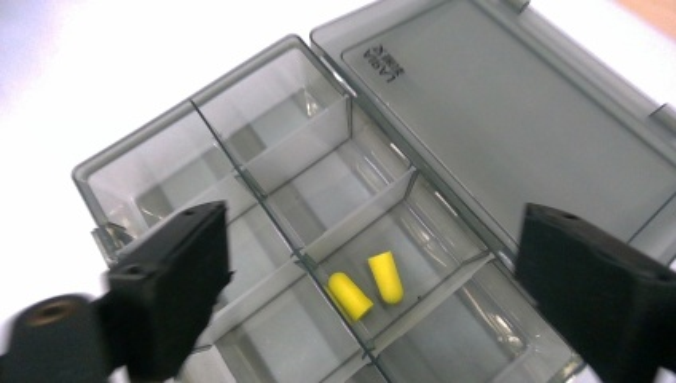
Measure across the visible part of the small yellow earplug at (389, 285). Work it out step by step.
Actual size ≈ 2.4 cm
Opposite edges: (379, 256), (396, 302)
Apparent size = √((396 − 379)² + (302 − 256)²) = 49 px
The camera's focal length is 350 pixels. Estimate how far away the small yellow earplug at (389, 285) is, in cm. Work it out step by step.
Distance = focal length × actual size ÷ apparent size = 350 × 2.4 ÷ 49 = 17.1 cm
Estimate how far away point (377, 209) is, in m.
0.17
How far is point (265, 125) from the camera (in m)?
0.21
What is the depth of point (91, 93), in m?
0.23
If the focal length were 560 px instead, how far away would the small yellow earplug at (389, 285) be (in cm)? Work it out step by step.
Distance = focal length × actual size ÷ apparent size = 560 × 2.4 ÷ 49 = 27.4 cm
